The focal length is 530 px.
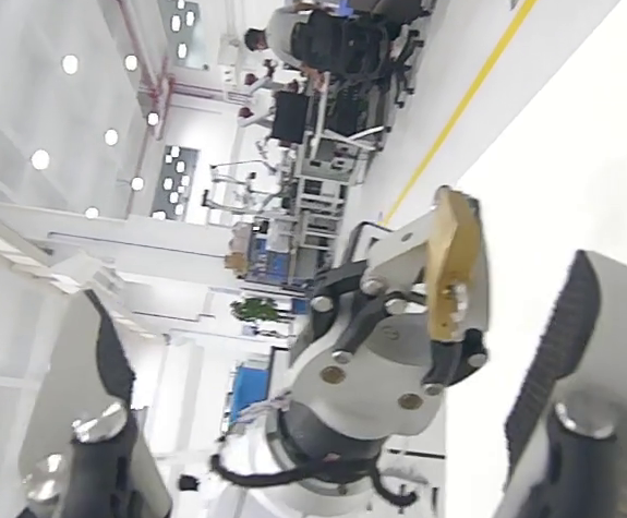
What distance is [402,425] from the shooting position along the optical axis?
30.4 centimetres

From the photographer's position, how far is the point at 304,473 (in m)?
0.337

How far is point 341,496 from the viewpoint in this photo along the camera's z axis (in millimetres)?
361

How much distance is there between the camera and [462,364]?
0.235m

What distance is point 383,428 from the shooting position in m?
0.305
